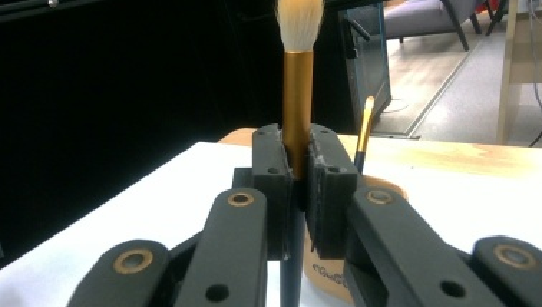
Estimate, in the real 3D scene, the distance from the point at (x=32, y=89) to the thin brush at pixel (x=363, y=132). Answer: around 107.4 cm
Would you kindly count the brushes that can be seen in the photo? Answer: There are two brushes.
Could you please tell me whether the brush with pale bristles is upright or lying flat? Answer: Upright
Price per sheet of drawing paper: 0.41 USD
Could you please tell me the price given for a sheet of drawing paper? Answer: 0.41 USD
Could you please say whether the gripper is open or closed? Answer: Closed around a brush
